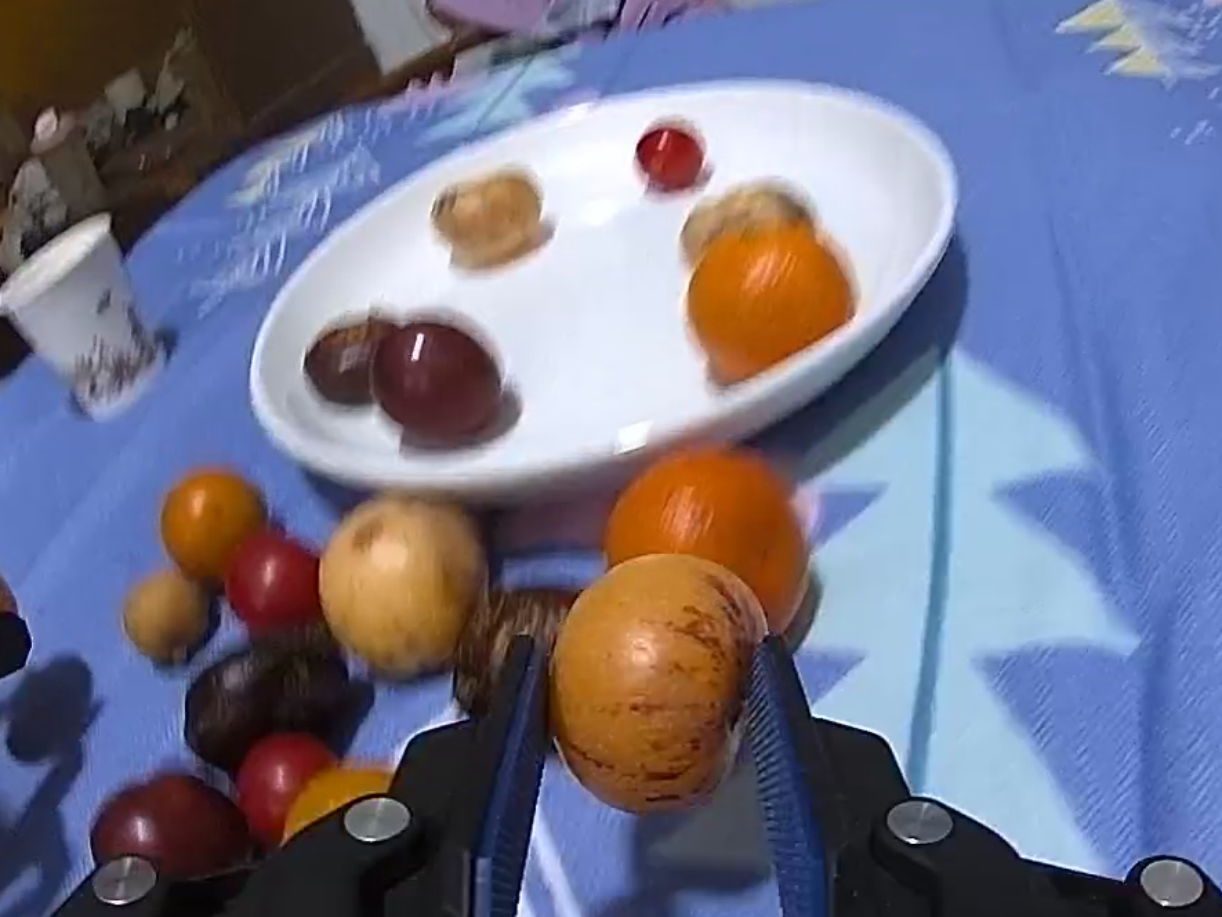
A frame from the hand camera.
Would pushing the orange at 718,504 away from the paper cup send it rightward in this image?

yes

Turn this picture through a half turn: is the paper cup then on the left or right of it?

right

Were this image turned on its side clockwise, would the dark purple fruit at 435,373 be shown below or above the orange at 718,504?

above

Would a student be correct in claiming the camera is closer to the orange at 718,504 than to the paper cup?

yes

